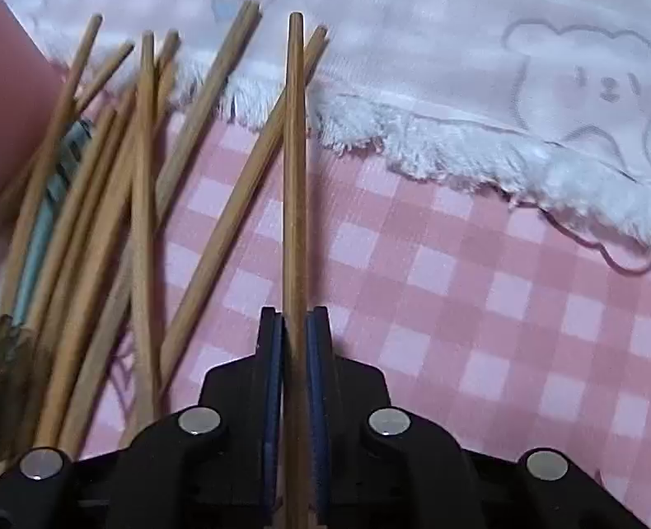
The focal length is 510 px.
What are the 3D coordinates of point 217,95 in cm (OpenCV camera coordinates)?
(-3.8, -5.8, 16.8)

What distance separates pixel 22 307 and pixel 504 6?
20.7 centimetres

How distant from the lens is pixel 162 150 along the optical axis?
0.545 feet

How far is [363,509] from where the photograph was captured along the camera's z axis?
2.95 inches

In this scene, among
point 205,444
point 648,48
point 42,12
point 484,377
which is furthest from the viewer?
point 42,12

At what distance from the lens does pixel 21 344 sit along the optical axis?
0.13 m

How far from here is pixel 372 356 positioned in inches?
5.52

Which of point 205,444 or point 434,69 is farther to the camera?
point 434,69

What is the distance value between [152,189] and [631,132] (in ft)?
0.54

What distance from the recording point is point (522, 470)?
7.6 cm

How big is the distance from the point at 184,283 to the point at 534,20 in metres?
0.16

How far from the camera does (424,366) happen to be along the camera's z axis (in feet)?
0.45

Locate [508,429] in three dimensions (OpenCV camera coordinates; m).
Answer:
(0.050, 0.047, 0.130)

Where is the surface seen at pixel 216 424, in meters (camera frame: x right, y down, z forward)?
(-0.018, 0.028, 0.083)

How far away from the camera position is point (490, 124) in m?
0.15

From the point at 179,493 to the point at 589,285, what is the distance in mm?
126

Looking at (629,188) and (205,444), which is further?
(629,188)

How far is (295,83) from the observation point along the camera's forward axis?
15.8cm

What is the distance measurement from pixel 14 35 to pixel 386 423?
6.18 inches

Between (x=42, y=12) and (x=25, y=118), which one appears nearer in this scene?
(x=25, y=118)

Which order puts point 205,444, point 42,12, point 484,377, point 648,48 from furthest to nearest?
point 42,12 > point 648,48 > point 484,377 > point 205,444

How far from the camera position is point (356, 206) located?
0.15 meters

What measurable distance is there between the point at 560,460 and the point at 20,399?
0.457 ft
